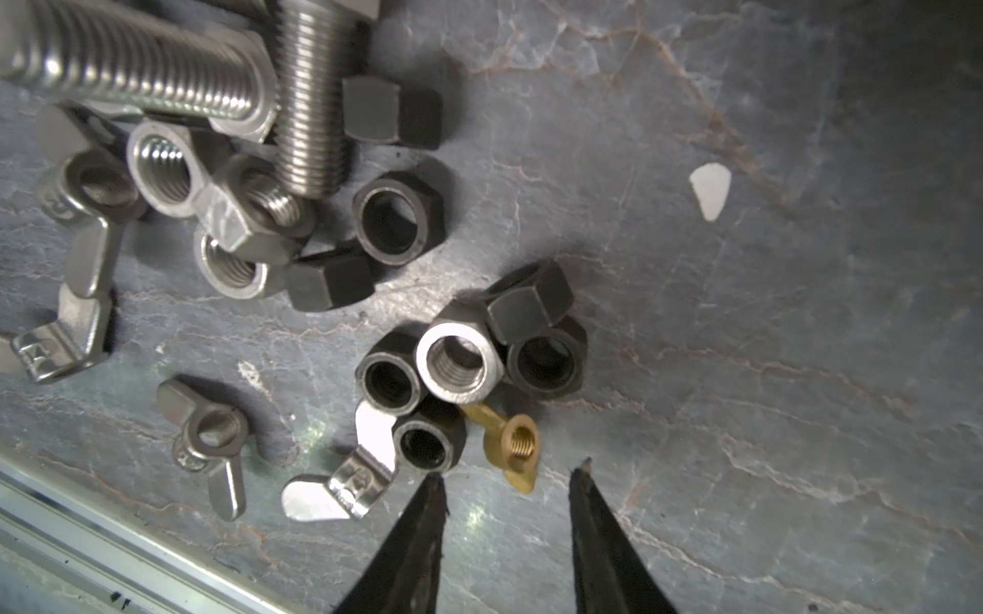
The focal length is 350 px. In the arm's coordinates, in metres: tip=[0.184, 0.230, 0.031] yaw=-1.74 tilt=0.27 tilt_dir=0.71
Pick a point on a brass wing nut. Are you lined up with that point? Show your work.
Brass wing nut: pixel (517, 444)
Where the gripper would land: (505, 474)
Error right in the picture ≈ 0.002 m
Error up in the picture ≈ 0.006 m
Picture right, in the arm's axes = (cos(yaw), sin(yaw)) = (cos(-1.74), sin(-1.74)) = (-0.168, -0.986)
Picture up, in the arm's axes = (-sin(yaw), cos(yaw)) = (0.986, -0.168)
Move = error right × picture right + error up × picture up = 0.002 × (-0.168, -0.986) + 0.006 × (0.986, -0.168) = (0.006, -0.003) m
Goal = tip + move = (0.184, 0.230) + (0.006, -0.003) = (0.190, 0.227) m
Length of the move = √(0.006² + (-0.003)²) = 0.007 m
Lined up (within 0.02 m)? 0.007 < 0.02, so yes
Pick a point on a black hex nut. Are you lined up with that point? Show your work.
Black hex nut: pixel (428, 441)
Where the gripper would land: (505, 474)
Error right in the picture ≈ -0.028 m
Error up in the picture ≈ -0.001 m
Picture right, in the arm's axes = (cos(yaw), sin(yaw)) = (cos(-1.74), sin(-1.74)) = (-0.168, -0.986)
Picture up, in the arm's axes = (-sin(yaw), cos(yaw)) = (0.986, -0.168)
Move = error right × picture right + error up × picture up = -0.028 × (-0.168, -0.986) + (-0.001) × (0.986, -0.168) = (0.004, 0.028) m
Goal = tip + move = (0.184, 0.230) + (0.004, 0.028) = (0.188, 0.258) m
Length of the move = √(0.004² + 0.028²) = 0.028 m
Lined up (within 0.02 m)? 0.028 ≥ 0.02, so no
